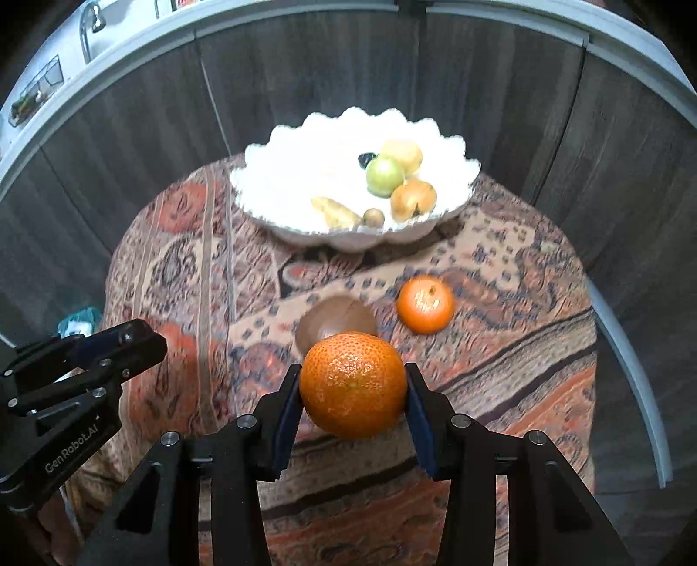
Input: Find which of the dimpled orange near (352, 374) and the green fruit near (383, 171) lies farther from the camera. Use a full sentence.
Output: Of the dimpled orange near (352, 374) and the green fruit near (383, 171), the one with the larger depth is the green fruit.
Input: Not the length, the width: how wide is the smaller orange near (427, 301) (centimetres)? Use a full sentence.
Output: The width across the smaller orange near (427, 301) works out to 4.7 cm.
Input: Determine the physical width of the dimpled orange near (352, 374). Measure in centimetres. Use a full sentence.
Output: To fit around the dimpled orange near (352, 374), the fingers should spread 4.1 cm.
